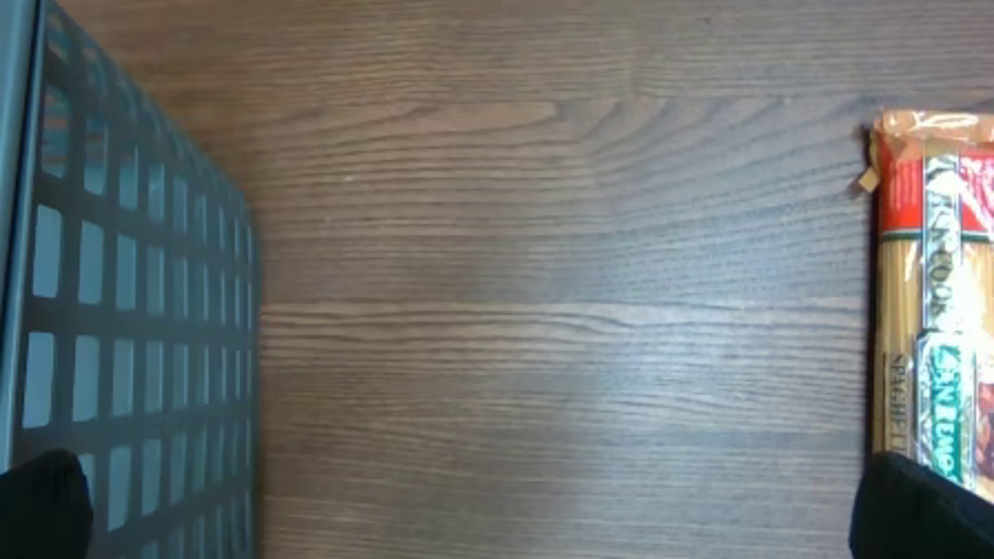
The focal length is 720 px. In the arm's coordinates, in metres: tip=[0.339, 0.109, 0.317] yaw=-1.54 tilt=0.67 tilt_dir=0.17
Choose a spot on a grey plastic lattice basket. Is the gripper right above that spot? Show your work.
Grey plastic lattice basket: at (5, 276)
Where the gripper would land: (518, 410)
Offset right in the image: about -0.108 m
Offset up in the image: about 0.037 m
Image right, in the arm's axes = (cos(yaw), sin(yaw)) = (cos(-1.54), sin(-1.54)) = (0.031, -1.000)
Image up, in the arm's axes = (-sin(yaw), cos(yaw)) = (1.000, 0.031)
Move = offset right * image right + offset up * image up = -0.108 * (0.031, -1.000) + 0.037 * (1.000, 0.031) = (0.034, 0.109) m
Target = tip + move = (0.339, 0.109) + (0.034, 0.109) = (0.373, 0.218) m
Distance to move = sqrt(0.034^2 + 0.109^2) = 0.114 m
Lined up (within 0.02 m)? 0.114 >= 0.02, so no
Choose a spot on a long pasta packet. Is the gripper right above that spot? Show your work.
Long pasta packet: at (968, 411)
Where the gripper would land: (518, 410)
Offset right in the image: about 0.224 m
Offset up in the image: about 0.003 m
Image right, in the arm's axes = (cos(yaw), sin(yaw)) = (cos(-1.54), sin(-1.54)) = (0.031, -1.000)
Image up, in the arm's axes = (-sin(yaw), cos(yaw)) = (1.000, 0.031)
Move = offset right * image right + offset up * image up = 0.224 * (0.031, -1.000) + 0.003 * (1.000, 0.031) = (0.010, -0.224) m
Target = tip + move = (0.339, 0.109) + (0.010, -0.224) = (0.349, -0.115) m
Distance to move = sqrt(0.010^2 + (-0.224)^2) = 0.224 m
Lined up (within 0.02 m)? 0.224 >= 0.02, so no
